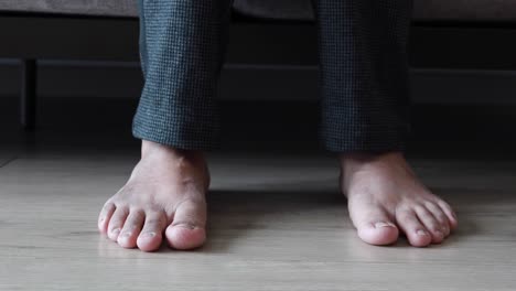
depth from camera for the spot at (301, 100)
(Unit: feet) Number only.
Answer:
7.7
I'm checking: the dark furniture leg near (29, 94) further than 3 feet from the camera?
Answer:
Yep
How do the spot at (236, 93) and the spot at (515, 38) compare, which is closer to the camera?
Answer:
spot at (515, 38)
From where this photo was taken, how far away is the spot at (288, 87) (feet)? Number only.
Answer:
7.6
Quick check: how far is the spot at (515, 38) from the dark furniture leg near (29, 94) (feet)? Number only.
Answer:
2.5
